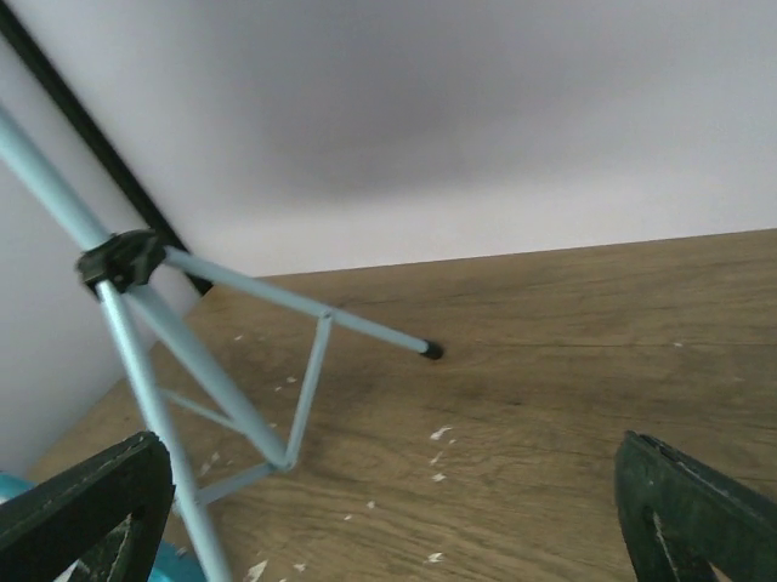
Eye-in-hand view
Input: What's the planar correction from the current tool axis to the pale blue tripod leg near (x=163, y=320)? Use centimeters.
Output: 17 centimeters left / 9 centimeters down
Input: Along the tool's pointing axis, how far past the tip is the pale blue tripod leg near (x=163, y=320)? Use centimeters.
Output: Approx. 23 centimeters
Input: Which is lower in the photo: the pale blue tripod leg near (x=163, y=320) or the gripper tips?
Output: The gripper tips
